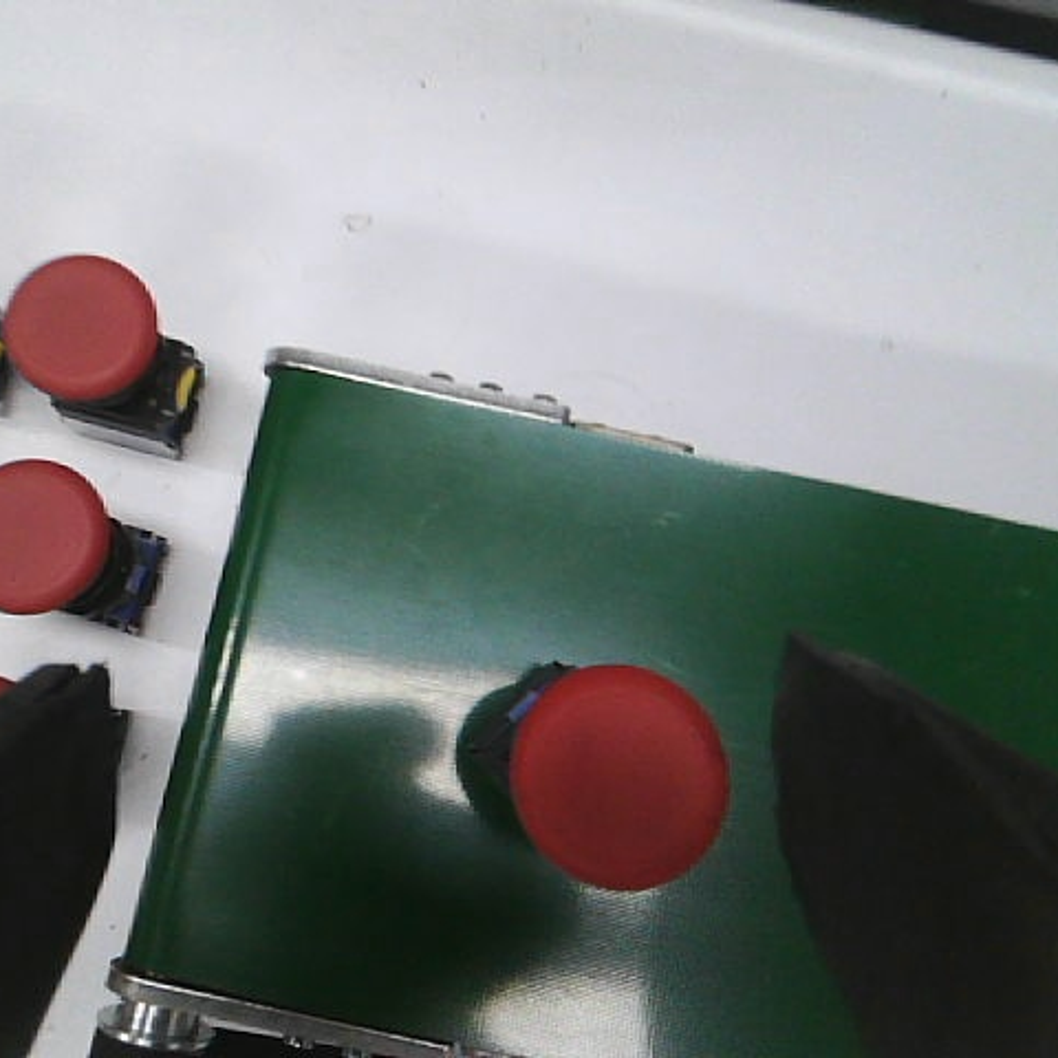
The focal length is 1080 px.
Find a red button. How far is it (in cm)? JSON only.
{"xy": [618, 772], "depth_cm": 17.9}
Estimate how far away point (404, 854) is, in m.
0.252
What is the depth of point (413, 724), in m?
0.259
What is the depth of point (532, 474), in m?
0.273
